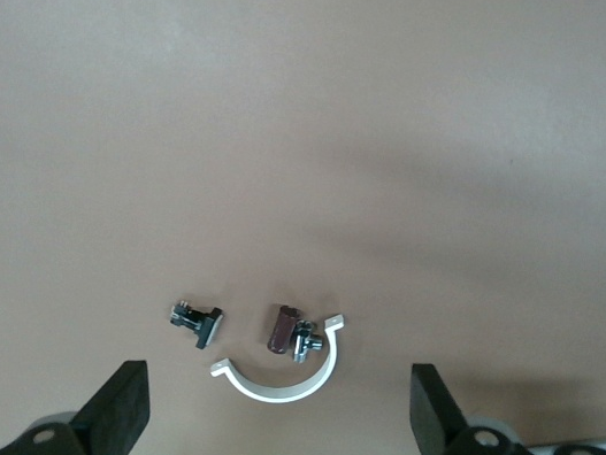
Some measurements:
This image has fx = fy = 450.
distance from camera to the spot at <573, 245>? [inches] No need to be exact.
24 inches
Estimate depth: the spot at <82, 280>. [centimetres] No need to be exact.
60 centimetres
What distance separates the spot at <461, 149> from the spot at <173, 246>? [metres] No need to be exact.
0.40 metres
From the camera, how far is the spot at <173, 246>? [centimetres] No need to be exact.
59 centimetres
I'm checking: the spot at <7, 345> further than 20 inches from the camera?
yes
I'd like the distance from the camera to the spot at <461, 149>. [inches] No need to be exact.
22 inches
